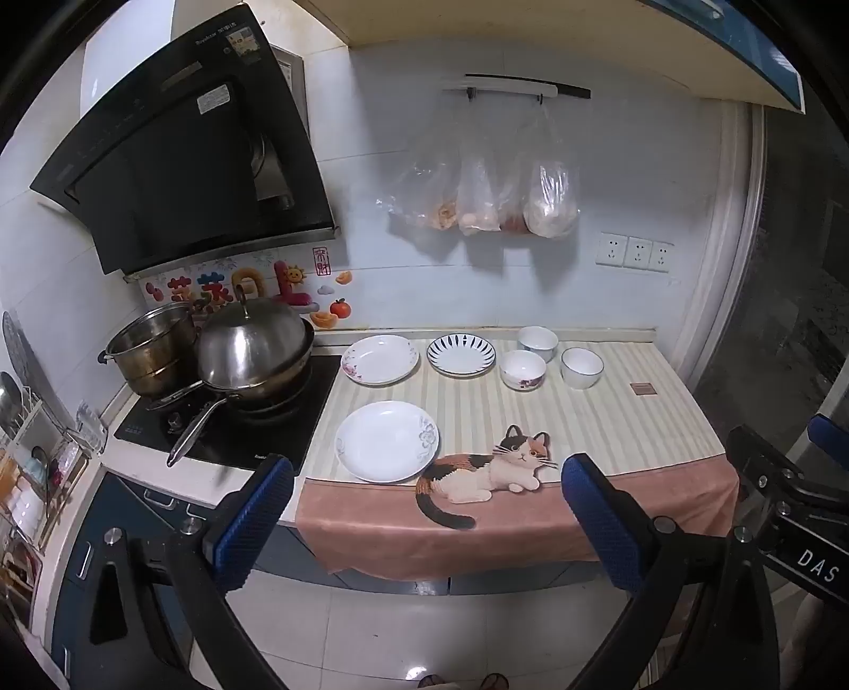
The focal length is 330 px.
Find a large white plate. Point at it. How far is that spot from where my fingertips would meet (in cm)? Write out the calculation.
Where the fingertips would meet: at (426, 438), depth ~ 13.1 cm
Large white plate: at (387, 441), depth ~ 69.7 cm
Forward = object depth - fingertip depth = 69.7 - 13.1 = 56.6 cm
Right of the fingertips ~ -8.6 cm
Down from the fingertips ~ 15.9 cm
Straight-line distance = sqrt(forward**2 + right**2 + down**2) = sqrt(56.6**2 + (-8.6)**2 + 15.9**2) = 59.4 cm
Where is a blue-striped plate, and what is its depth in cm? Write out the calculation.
Position in the image: (461, 355)
Opposite edges: (426, 355), (495, 355)
Apparent size = 495 - 426 = 69 px
Real size ~ 19.6 cm
Depth = focal length * real size / apparent size = 330 * 19.6 / 69 = 93.7 cm
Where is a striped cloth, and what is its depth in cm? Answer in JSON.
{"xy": [629, 432], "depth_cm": 66.4}
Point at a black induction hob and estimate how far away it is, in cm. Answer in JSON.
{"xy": [234, 441], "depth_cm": 67.6}
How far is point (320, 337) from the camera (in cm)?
99.7
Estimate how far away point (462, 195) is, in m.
0.67
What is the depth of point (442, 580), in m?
0.80
